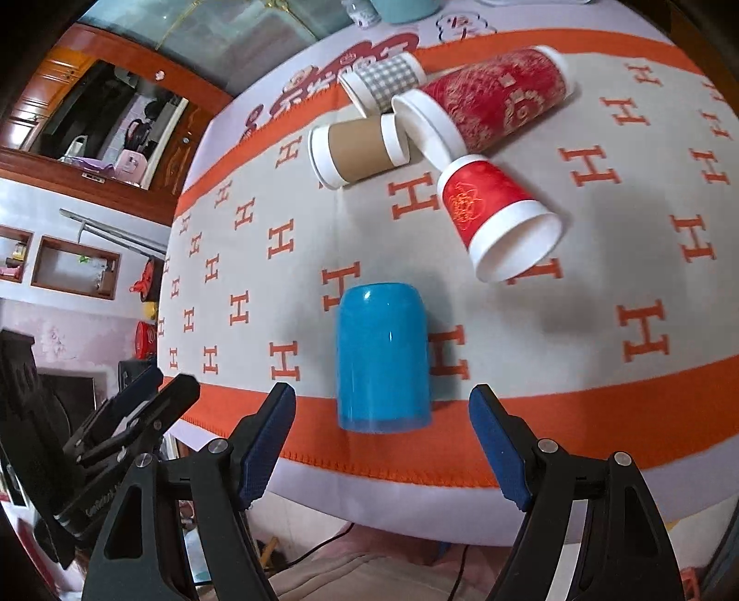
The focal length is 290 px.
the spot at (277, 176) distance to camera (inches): 14.7
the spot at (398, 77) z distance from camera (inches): 9.3
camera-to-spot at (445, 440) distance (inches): 8.8
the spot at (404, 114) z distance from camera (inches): 8.8
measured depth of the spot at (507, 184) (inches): 6.5
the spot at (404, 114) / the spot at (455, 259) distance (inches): 6.0
